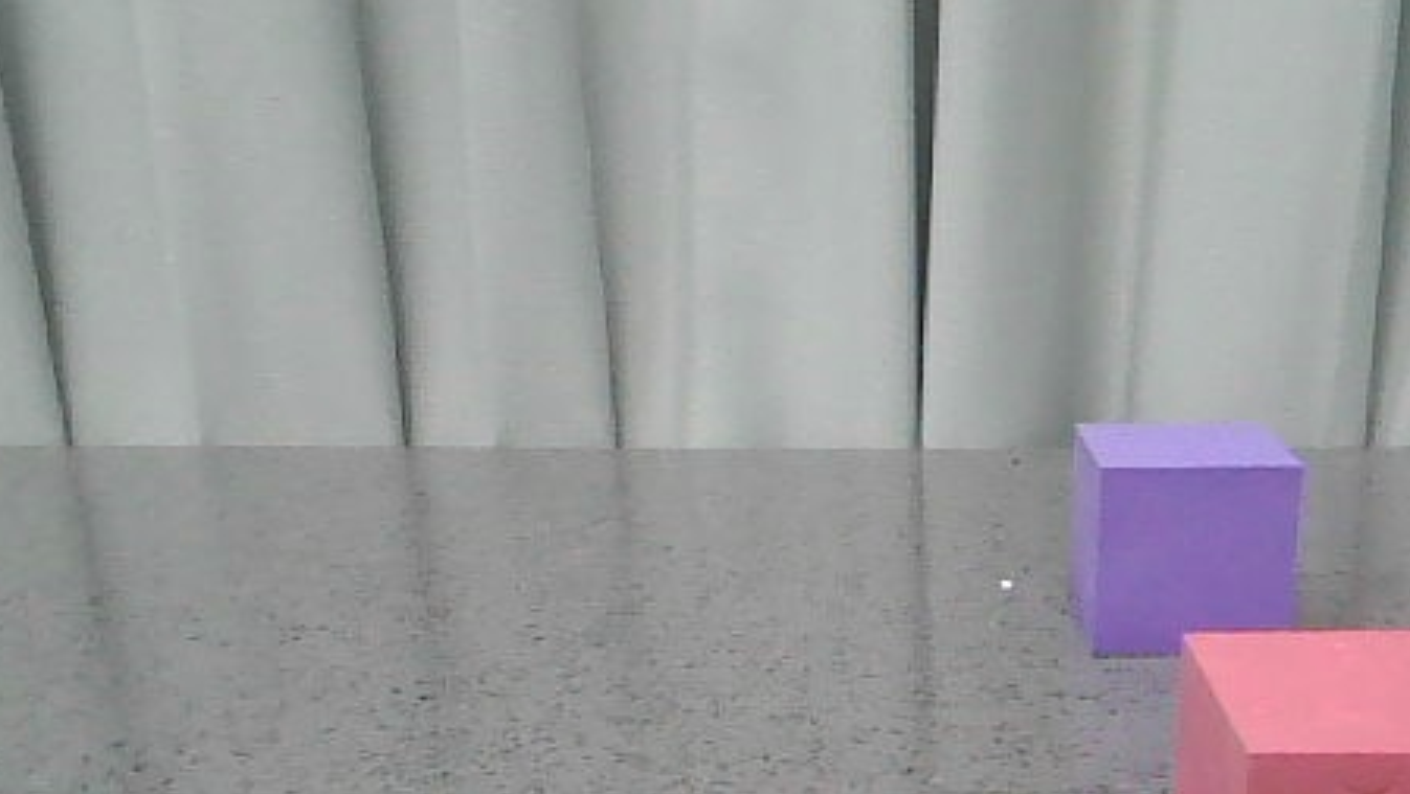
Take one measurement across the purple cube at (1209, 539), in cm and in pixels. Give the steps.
Physical span: about 6.9 cm
Endpoints: (1072, 539), (1298, 539)
Span in pixels = 1298 - 1072 = 226 px
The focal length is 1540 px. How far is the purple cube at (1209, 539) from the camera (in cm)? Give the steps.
Distance = focal length * physical span / span in pixels = 1540 * 6.9 / 226 = 47.0 cm
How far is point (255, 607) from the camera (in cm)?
51.2
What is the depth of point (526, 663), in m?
0.466
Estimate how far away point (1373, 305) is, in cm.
70.4
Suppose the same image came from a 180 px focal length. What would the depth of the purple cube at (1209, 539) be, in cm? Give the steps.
Distance = focal length * physical span / span in pixels = 180 * 6.9 / 226 = 5.5 cm
